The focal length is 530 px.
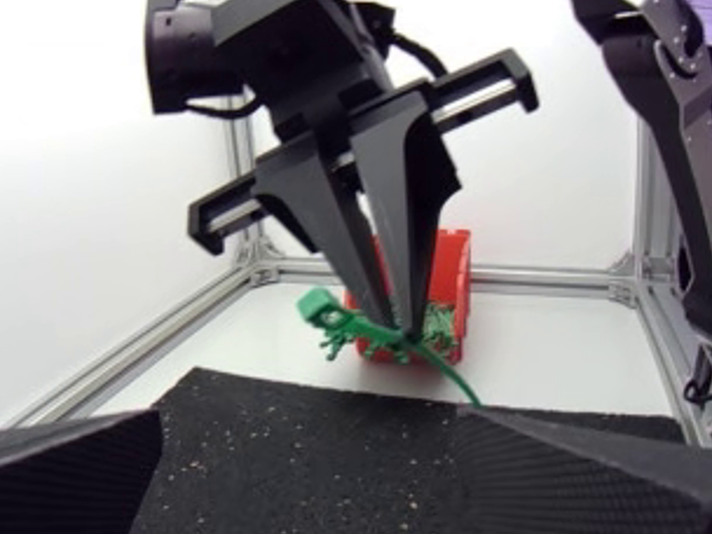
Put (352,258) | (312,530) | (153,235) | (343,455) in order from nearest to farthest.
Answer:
(352,258) → (312,530) → (343,455) → (153,235)

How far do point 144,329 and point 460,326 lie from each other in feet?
1.489

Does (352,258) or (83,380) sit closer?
(352,258)

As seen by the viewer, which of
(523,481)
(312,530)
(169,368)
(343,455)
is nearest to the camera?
(523,481)

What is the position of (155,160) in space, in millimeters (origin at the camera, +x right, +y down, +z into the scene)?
(-304, -166, 762)

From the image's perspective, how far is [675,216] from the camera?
744 millimetres

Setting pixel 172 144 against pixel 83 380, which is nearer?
pixel 83 380

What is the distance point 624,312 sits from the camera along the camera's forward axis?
0.760 m

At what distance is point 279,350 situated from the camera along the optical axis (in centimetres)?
73.5

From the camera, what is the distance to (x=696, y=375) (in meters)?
0.465

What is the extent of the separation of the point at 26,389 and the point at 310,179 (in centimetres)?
53.9

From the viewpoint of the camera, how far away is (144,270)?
74.7 cm

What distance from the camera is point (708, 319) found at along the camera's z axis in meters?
0.427

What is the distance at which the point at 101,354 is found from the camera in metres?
0.657

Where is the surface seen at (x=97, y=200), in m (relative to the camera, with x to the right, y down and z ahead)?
(-0.345, -0.092, 0.649)

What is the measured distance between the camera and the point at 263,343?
759 mm

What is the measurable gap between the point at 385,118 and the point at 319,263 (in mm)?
780

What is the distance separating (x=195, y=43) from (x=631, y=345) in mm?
657

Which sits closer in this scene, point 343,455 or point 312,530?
point 312,530

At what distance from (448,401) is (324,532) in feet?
0.792

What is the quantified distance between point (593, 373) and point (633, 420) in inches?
4.73

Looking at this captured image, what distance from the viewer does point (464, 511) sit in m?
0.400

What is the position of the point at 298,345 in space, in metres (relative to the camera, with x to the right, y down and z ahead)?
(-0.081, 0.112, 0.745)
